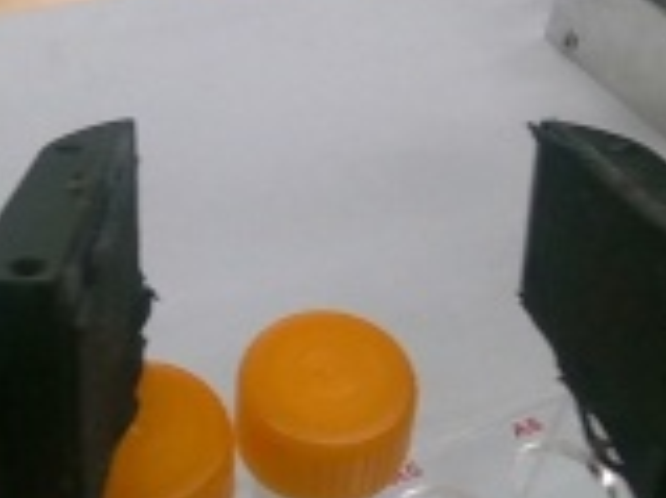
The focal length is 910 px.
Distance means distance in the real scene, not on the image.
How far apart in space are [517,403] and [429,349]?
28mm

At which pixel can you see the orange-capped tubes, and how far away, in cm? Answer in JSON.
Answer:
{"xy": [320, 483], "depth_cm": 10.3}

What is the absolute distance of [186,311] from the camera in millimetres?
271

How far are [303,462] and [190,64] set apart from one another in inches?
11.35

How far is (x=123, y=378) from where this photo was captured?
0.287ft

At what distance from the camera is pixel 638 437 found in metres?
0.09

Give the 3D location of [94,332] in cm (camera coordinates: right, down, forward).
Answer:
(-2.1, 0.7, 7.9)

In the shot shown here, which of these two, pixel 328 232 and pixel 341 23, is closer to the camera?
pixel 328 232

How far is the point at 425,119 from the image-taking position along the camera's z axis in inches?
13.91

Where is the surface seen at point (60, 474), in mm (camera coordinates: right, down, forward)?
(-24, 19, 78)

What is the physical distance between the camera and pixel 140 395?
89 mm

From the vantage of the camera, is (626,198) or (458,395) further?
(458,395)

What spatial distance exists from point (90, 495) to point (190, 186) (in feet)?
0.78

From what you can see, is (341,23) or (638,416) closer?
(638,416)

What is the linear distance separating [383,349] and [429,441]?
146mm

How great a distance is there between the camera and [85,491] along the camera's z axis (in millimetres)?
79

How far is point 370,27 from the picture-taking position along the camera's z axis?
1.314ft

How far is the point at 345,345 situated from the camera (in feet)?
0.36
